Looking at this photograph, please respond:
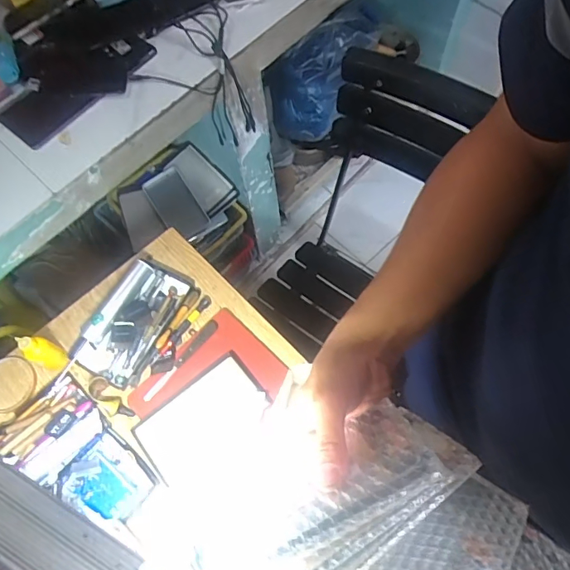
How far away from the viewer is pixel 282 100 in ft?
4.13

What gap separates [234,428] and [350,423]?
29.7 cm

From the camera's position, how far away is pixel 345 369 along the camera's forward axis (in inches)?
14.68

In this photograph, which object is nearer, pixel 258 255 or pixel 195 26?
pixel 195 26

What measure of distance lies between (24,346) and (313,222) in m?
1.05

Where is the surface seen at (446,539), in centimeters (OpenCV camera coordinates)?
(11.1, 17.4, 31.6)

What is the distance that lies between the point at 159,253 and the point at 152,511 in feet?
1.24

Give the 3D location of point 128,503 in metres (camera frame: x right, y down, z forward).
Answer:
(-0.200, 0.278, 0.589)

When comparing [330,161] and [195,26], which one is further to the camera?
[330,161]

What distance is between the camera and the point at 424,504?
12.37 inches

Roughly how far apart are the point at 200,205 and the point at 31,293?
46.5cm

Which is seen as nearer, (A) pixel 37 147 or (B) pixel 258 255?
(A) pixel 37 147

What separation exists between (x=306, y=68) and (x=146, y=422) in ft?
3.17

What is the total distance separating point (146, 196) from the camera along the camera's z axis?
111.0cm

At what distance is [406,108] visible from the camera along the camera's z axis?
2.426 ft

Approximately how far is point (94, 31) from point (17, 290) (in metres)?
0.64

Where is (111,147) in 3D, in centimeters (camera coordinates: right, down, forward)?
(-28.4, -22.5, 75.8)

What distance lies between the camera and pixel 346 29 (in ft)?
3.95

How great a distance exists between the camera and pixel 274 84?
1.19 metres

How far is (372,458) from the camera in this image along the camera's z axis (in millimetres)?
340

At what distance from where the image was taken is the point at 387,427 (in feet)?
1.18

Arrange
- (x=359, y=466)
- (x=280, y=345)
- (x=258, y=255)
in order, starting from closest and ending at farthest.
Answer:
1. (x=359, y=466)
2. (x=280, y=345)
3. (x=258, y=255)

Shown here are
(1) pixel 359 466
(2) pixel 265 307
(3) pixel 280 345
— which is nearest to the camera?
(1) pixel 359 466
